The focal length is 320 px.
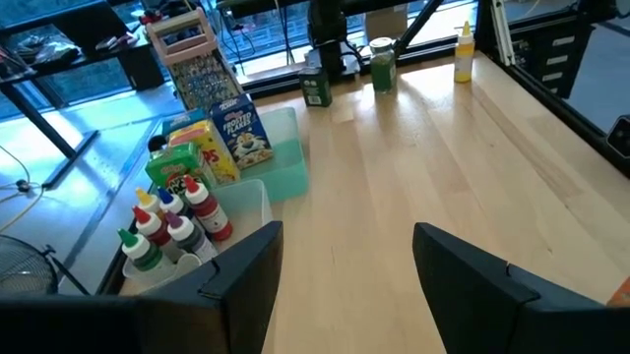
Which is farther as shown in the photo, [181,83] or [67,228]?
[67,228]

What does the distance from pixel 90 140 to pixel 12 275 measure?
1843 millimetres

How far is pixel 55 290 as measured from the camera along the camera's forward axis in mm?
1387

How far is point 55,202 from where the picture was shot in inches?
86.92

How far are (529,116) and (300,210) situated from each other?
42.1 cm

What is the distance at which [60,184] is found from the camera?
2373mm

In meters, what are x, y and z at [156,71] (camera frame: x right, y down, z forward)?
(-1.657, -1.114, 3.235)

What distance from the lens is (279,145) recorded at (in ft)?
2.087

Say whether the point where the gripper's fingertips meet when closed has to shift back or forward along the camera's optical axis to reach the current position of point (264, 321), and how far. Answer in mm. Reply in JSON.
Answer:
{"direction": "back", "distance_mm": 25}

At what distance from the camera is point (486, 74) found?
2.185 ft

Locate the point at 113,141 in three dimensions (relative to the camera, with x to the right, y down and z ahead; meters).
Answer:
(-1.750, -0.334, 2.707)

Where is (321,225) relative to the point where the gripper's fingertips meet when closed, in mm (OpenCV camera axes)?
(-5, 48, 357)

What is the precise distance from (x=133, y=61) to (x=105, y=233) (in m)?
2.082

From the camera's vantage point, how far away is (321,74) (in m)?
0.662

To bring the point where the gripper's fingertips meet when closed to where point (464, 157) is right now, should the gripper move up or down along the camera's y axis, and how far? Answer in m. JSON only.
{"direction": "up", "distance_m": 0.054}

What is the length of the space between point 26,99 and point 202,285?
10.368 feet

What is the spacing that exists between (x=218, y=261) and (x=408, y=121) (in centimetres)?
58.0

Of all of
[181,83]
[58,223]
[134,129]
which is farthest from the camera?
[134,129]

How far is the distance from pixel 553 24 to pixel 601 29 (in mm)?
2474

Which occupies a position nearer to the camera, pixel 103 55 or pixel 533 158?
pixel 533 158

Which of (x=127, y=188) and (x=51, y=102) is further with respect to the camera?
(x=51, y=102)

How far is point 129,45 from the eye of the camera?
5.939 ft

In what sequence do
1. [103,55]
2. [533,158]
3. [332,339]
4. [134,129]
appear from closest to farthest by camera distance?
[332,339], [533,158], [103,55], [134,129]

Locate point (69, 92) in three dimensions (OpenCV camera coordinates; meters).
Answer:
(-2.713, -0.952, 3.439)

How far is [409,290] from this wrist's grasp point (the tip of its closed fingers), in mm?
294

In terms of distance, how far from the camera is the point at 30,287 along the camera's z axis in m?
1.343

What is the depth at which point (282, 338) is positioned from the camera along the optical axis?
1.173ft
